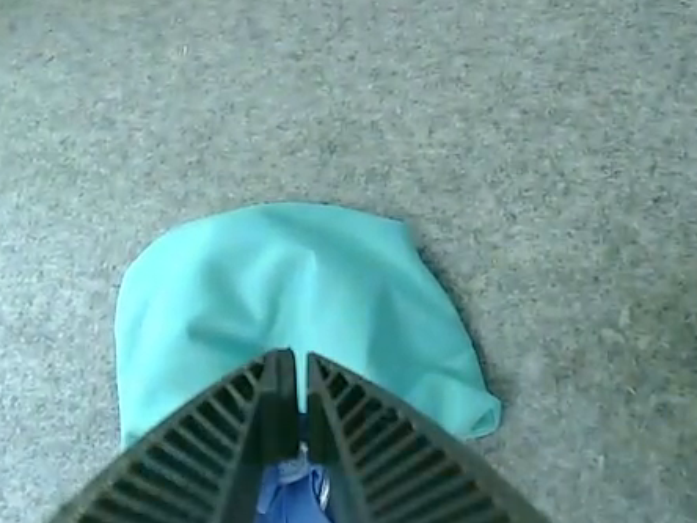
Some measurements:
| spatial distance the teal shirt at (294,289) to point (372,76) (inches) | 7 |
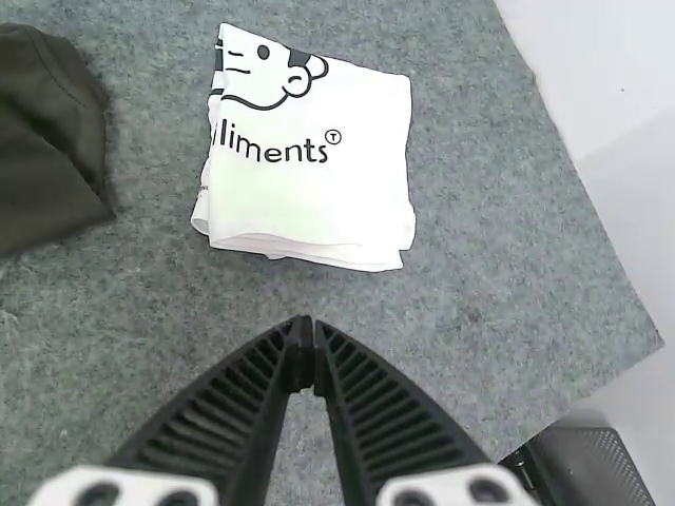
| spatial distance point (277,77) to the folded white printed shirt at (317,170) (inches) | 3 |
